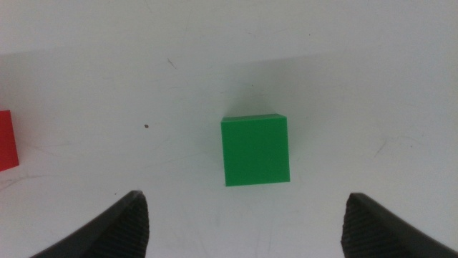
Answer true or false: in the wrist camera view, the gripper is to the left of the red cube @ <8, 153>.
false
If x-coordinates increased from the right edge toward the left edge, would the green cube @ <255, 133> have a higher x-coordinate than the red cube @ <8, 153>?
no
